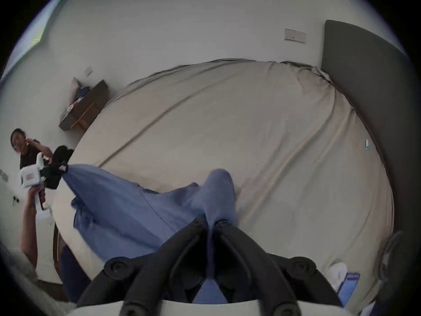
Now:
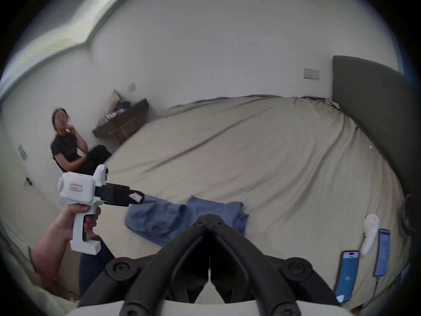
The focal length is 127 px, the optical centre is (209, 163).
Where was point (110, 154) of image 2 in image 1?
[72, 150]
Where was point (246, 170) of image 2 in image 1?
[172, 182]
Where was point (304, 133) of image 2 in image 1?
[274, 115]
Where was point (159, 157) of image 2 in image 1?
[101, 158]
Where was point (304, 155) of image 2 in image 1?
[265, 155]
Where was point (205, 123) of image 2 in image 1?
[150, 104]
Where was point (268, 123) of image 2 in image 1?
[224, 98]
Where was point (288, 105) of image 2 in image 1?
[261, 71]
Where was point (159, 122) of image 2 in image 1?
[113, 106]
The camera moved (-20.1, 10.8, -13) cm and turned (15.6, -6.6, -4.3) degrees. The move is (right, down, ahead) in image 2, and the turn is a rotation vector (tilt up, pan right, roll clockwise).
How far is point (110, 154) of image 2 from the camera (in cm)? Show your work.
In image 1: (72, 150)
Lens distortion: too large to triangulate
Estimated depth ≈ 97.8 cm
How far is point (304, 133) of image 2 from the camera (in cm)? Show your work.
In image 1: (274, 115)
Lens distortion: too large to triangulate
Estimated depth ≈ 51.4 cm
